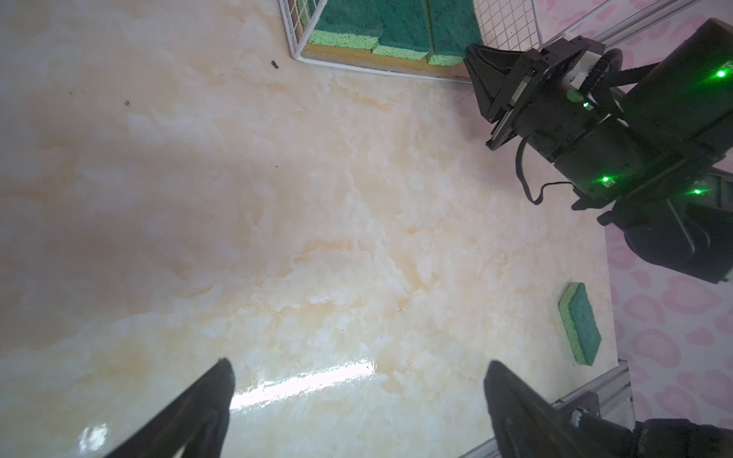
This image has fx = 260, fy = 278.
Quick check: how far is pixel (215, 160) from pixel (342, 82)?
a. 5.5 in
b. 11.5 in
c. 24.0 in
a
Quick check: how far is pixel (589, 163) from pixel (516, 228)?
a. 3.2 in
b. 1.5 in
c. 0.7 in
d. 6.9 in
d
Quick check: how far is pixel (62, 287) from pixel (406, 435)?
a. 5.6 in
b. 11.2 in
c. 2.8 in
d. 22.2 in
b
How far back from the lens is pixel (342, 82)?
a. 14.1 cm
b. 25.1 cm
b
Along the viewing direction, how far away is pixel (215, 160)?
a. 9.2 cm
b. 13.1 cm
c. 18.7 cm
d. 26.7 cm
c
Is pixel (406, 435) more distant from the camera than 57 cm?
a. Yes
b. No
b
